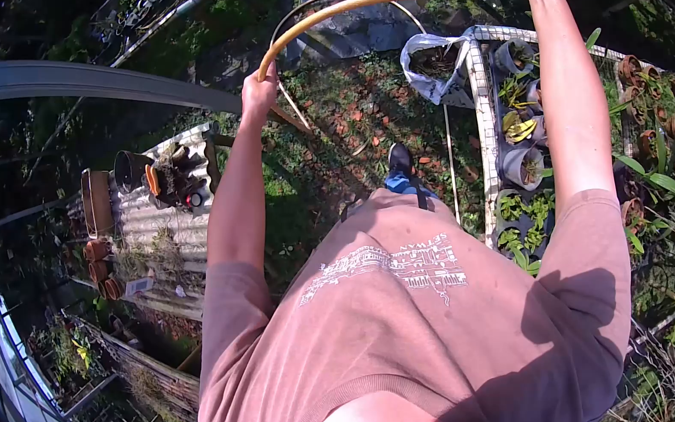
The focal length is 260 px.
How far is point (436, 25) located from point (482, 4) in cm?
34.6

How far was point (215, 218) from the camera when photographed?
0.356 meters

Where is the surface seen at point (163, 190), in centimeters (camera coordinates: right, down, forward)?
(-70.0, -8.0, 88.9)

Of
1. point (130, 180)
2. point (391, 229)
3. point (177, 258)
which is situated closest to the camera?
point (391, 229)

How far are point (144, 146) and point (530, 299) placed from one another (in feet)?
7.760

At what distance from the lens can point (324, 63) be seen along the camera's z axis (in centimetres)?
126.3

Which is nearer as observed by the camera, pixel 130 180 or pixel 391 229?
pixel 391 229

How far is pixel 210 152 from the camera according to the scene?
970 millimetres

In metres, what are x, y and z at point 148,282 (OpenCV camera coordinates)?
(-1.064, 0.398, 1.159)

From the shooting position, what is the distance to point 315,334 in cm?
21.5

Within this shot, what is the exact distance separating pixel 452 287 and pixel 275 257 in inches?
56.98

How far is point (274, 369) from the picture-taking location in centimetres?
20.1

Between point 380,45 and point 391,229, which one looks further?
point 380,45

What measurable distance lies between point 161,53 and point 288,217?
1.664 meters

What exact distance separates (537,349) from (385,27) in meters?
1.447

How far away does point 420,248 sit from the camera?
1.126ft

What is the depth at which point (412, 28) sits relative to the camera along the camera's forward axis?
1.089 metres

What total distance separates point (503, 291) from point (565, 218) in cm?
9.9

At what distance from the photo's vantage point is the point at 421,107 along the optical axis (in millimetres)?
1233

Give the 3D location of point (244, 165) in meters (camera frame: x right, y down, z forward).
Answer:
(-0.147, -0.072, 0.394)

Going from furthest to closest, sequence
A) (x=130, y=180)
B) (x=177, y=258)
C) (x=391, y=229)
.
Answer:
(x=177, y=258), (x=130, y=180), (x=391, y=229)

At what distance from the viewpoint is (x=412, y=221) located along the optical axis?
0.413 meters
